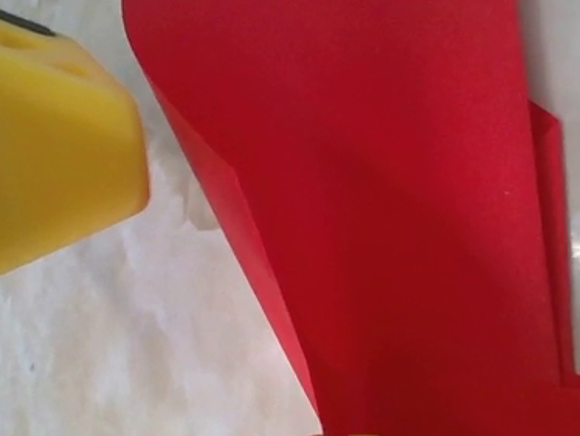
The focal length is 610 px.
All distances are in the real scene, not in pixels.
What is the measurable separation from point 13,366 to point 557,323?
21.5 centimetres

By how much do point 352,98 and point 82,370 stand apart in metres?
0.13

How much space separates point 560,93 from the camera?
89 millimetres

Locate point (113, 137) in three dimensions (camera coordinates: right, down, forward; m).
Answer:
(-0.021, -0.009, 0.074)

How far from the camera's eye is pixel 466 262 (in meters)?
0.09

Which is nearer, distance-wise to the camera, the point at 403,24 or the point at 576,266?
the point at 576,266

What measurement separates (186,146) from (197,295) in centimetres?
3.8

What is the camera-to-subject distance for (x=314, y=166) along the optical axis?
12.0 cm

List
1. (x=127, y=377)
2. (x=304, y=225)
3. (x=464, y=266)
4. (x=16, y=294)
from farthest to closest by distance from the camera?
(x=16, y=294) → (x=127, y=377) → (x=304, y=225) → (x=464, y=266)

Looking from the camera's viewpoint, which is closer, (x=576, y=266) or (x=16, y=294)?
(x=576, y=266)

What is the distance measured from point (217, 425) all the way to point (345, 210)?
60 millimetres

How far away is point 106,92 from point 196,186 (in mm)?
86

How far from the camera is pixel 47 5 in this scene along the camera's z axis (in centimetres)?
28.5

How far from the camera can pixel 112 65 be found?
0.711ft

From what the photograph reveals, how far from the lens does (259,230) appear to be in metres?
0.12

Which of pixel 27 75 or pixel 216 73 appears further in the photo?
pixel 216 73

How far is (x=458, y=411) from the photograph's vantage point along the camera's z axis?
0.291 feet

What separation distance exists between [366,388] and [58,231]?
0.183ft

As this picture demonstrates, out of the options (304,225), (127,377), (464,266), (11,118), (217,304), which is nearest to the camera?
(11,118)

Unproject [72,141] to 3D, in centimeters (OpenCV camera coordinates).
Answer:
(-2.5, -0.9, 7.2)

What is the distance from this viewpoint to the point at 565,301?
0.08m

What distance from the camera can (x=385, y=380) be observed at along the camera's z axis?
9.9 cm

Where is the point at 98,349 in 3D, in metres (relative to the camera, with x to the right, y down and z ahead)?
(-0.057, 0.040, 0.187)
